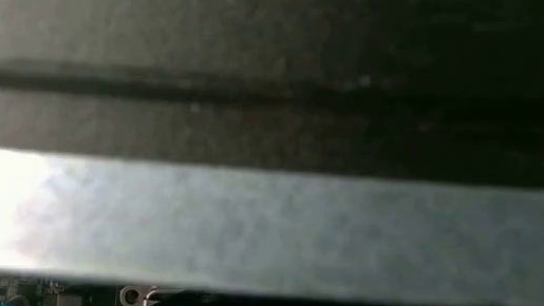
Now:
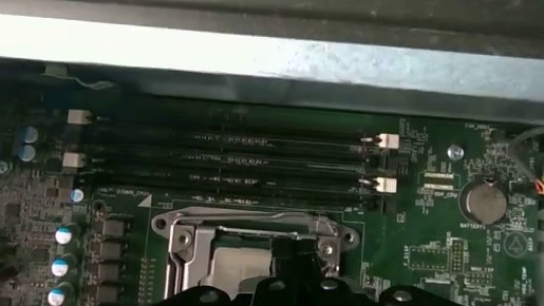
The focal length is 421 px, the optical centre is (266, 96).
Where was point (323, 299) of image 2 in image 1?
on the gripper
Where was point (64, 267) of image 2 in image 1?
out of view
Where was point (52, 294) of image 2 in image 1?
out of view
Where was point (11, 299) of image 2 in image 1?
out of view
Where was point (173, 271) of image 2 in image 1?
out of view
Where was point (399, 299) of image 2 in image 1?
on the gripper
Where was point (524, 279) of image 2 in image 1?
out of view
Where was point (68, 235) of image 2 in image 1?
out of view
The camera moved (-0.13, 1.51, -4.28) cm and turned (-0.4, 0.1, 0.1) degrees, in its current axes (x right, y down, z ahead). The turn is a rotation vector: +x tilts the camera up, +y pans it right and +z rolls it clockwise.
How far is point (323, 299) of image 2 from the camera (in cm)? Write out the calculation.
Match in image 1: it moves with the camera, so can't triangulate
Depth by eye ≈ 10.4 cm
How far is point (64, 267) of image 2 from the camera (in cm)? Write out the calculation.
Match in image 1: out of view, so can't triangulate
Depth by eye ≈ 19.6 cm
